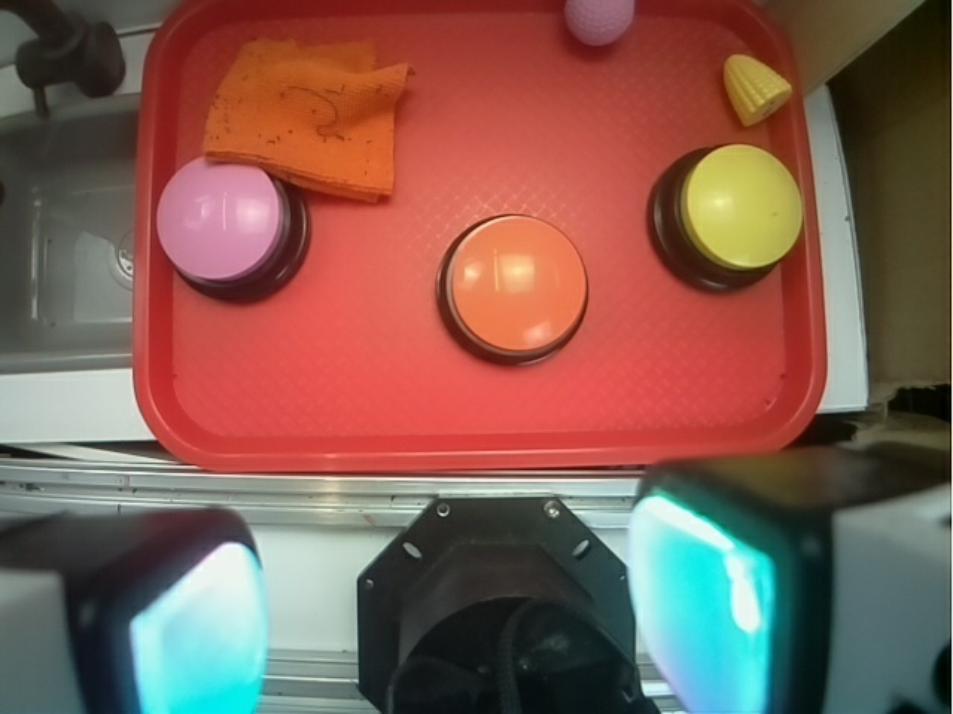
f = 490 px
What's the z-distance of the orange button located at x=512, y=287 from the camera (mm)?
268 mm
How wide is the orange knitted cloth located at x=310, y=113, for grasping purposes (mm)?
102 mm
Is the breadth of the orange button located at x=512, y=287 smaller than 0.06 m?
no
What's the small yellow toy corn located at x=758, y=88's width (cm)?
2.9 cm
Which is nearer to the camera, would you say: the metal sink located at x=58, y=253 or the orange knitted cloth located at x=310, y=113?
the orange knitted cloth
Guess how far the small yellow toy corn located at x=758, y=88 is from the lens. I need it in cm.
27.3 cm
